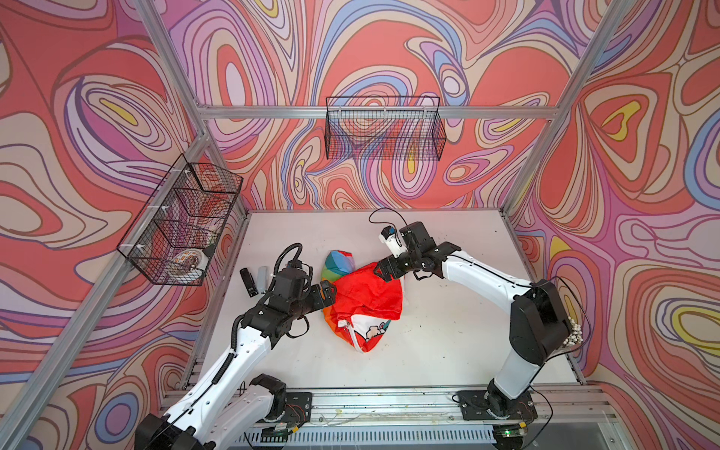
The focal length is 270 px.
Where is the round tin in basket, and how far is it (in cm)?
(190, 263), 71.7 cm
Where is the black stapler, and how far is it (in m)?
(248, 280), 0.966 m
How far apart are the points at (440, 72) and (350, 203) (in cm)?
61.0
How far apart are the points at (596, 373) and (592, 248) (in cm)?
36.3
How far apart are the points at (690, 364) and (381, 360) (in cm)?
68.0
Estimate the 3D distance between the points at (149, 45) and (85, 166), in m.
0.408
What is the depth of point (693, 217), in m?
0.552
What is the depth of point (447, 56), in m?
0.818
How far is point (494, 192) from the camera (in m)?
1.201
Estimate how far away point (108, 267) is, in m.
0.598
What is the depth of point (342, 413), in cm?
74.3
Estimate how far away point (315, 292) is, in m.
0.707
